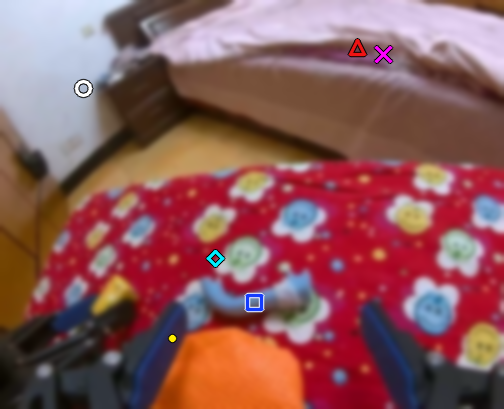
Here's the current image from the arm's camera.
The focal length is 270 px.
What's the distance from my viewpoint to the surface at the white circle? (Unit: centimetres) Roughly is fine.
around 146 cm
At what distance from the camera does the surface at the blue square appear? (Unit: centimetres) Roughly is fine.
around 15 cm
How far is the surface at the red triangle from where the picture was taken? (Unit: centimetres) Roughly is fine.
around 65 cm
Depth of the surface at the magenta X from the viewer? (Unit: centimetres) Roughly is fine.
around 60 cm
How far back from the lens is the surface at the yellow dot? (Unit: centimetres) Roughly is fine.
around 9 cm
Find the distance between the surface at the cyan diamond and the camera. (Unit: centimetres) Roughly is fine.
around 20 cm
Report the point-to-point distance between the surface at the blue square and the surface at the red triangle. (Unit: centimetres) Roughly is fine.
around 79 cm
